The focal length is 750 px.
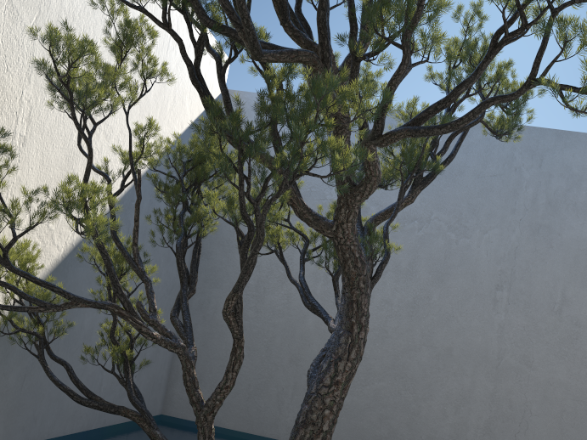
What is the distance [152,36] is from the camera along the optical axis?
3364 millimetres

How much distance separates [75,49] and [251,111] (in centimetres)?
369

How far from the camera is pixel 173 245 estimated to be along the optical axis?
576cm

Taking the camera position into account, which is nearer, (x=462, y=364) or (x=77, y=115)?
(x=77, y=115)

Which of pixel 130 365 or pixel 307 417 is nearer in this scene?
pixel 307 417

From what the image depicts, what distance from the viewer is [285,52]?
259cm

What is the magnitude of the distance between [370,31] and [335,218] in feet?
2.50

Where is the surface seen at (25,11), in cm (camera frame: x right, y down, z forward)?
(-123, -95, 353)

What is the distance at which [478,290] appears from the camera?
5.74 m

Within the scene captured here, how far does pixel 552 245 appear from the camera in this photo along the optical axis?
18.7 feet

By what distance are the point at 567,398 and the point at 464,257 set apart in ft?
4.23

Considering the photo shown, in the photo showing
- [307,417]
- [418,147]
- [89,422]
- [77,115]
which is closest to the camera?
[307,417]

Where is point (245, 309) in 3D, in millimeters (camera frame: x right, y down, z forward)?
(-392, 727, 6049)

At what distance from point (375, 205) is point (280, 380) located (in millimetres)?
1577

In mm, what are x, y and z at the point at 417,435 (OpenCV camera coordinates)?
(947, 1642, 5627)

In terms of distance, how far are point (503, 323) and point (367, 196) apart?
3.16 meters

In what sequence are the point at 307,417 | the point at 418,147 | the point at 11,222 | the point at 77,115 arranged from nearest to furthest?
1. the point at 11,222
2. the point at 307,417
3. the point at 418,147
4. the point at 77,115

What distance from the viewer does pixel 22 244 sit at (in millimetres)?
3344

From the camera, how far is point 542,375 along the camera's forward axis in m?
5.54

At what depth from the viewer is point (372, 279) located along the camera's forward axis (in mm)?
3171

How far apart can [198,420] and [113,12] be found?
1751mm

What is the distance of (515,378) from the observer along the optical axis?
557 cm

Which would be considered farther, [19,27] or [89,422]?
[89,422]
